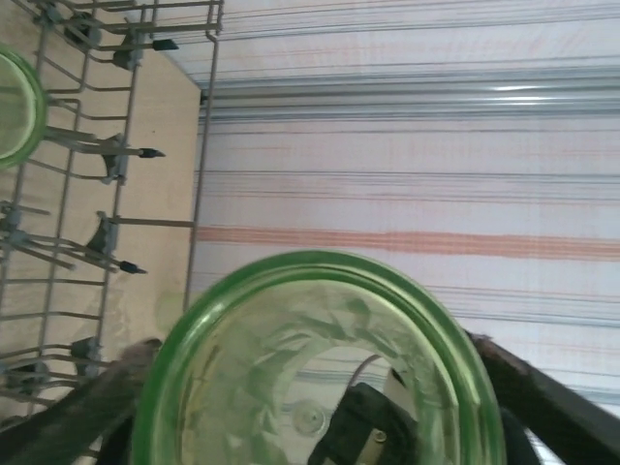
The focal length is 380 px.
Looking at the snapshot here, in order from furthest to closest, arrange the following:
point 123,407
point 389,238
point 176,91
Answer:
point 389,238
point 176,91
point 123,407

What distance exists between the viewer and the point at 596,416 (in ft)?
0.198

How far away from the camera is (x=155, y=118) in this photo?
53.3cm

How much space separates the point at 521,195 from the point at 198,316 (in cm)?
66.0

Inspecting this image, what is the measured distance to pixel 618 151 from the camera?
23.61 inches

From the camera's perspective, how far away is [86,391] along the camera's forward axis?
0.073 m

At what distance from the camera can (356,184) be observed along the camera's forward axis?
26.27 inches

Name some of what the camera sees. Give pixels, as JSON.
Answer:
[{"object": "green tumbler", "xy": [320, 358]}]

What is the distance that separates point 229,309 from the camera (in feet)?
0.289

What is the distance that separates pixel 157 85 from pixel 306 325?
53.7 cm

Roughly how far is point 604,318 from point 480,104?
1.289ft

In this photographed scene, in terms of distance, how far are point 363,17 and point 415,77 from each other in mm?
175

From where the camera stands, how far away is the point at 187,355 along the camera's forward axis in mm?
82

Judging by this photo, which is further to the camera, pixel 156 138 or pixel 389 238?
pixel 389 238

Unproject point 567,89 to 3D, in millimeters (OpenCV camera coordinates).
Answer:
(414, -222, 591)

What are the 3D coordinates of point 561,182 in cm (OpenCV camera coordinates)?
(41.7, -7.7, 61.0)

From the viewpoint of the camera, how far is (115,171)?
0.341 m

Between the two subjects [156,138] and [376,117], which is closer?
[156,138]
